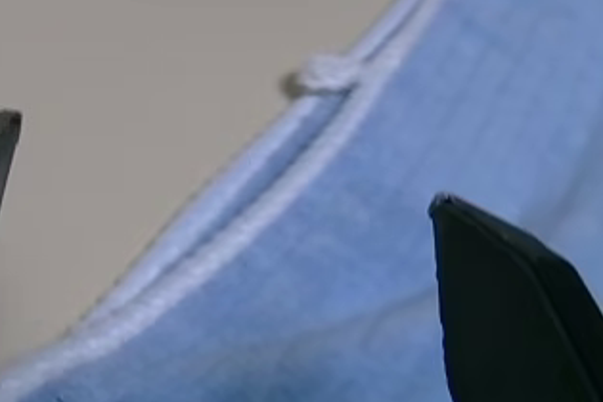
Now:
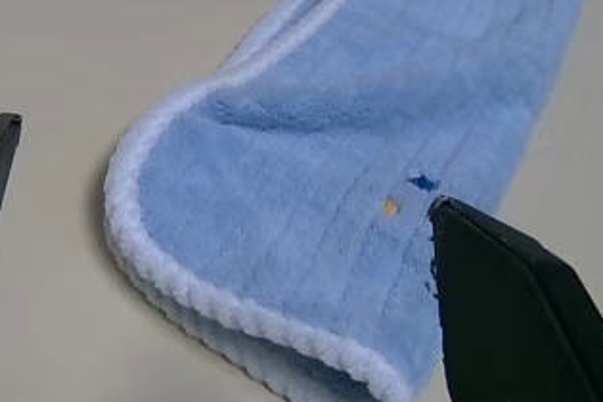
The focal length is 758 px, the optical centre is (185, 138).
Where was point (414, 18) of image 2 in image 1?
[411, 206]
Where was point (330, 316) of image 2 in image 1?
out of view
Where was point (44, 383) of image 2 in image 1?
out of view
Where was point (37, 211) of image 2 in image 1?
out of view
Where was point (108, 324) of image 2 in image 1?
out of view
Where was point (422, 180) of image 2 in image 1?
out of view
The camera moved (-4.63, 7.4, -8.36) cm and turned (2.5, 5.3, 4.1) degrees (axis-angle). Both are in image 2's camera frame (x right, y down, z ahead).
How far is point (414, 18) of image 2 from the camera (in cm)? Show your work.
Match in image 1: (411, 206)
Lens distortion: small
Without the rotation = (411, 206) rotated by (-2.5, -5.3, -4.1) degrees = (343, 224)
Shift in y = 224 - 18 = 206 px
Pixels from centre = 224 - 138 = 86 px
Depth = (focal length * move down - pixels from centre * move ahead) / shift = (758 * 7.4 - 86 * (-8.36)) / 206 = (5609.2 - (-718.96)) / 206 = 6328.16 / 206 = 30.7 cm
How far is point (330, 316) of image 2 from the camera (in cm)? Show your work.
Match in image 1: out of view, so can't triangulate
Depth: about 19.1 cm
